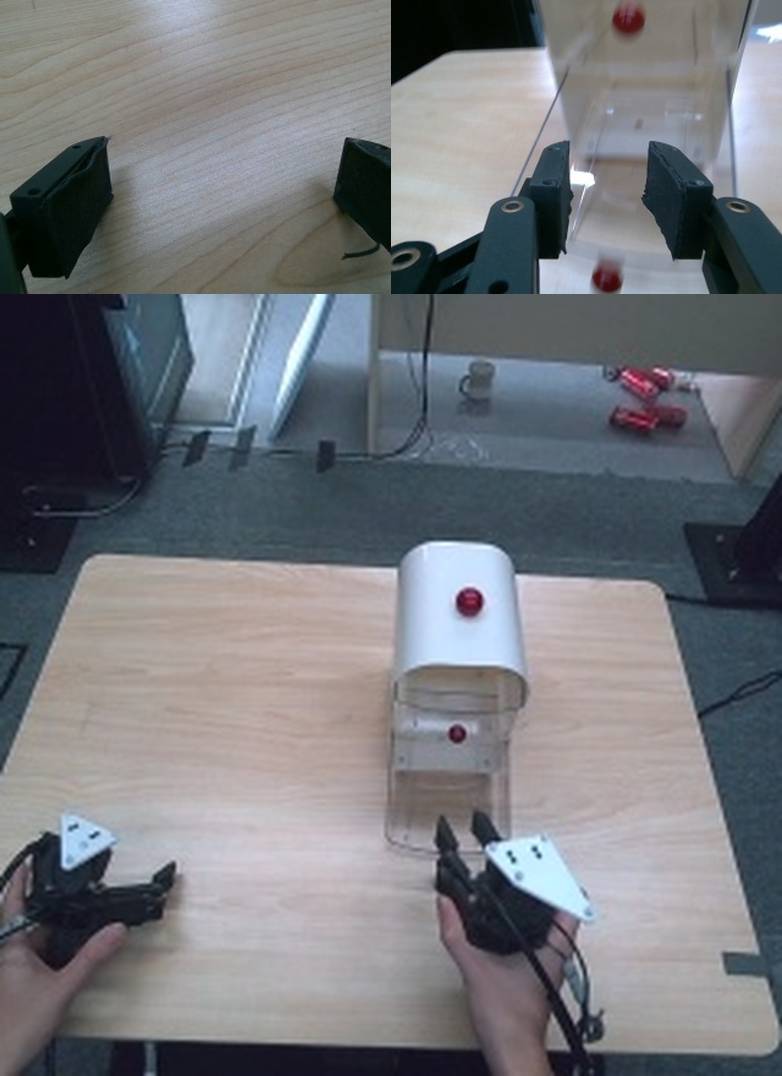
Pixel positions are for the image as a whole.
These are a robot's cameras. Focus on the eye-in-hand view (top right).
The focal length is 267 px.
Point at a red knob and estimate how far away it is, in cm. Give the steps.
Position in the image: (606, 277)
Opposite edges: (592, 276), (621, 276)
Span in the image = 621 − 592 = 29 px
Physical span ≈ 1.9 cm
Distance = focal length × physical span / span in the image = 267 × 1.9 / 29 = 17.5 cm
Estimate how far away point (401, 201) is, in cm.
25.6
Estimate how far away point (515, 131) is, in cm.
31.8
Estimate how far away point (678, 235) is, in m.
0.077
